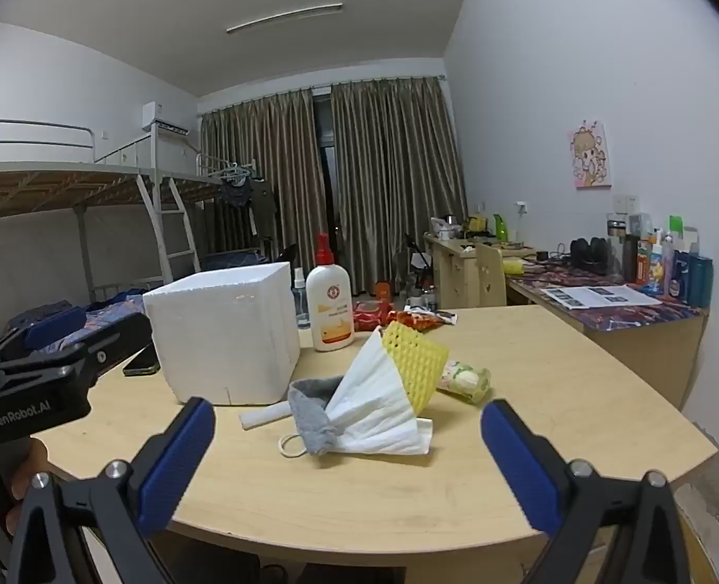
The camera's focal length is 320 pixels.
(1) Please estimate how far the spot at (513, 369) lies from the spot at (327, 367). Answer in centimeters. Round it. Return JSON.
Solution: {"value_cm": 27}
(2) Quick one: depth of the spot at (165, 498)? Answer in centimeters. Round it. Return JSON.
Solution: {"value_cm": 6}
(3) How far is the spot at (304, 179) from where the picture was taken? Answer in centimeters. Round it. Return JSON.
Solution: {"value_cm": 354}
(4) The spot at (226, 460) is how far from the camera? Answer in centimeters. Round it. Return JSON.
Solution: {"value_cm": 26}
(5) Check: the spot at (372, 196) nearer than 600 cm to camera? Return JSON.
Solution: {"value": true}
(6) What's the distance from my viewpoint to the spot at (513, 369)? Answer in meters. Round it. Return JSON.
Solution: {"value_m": 0.40}
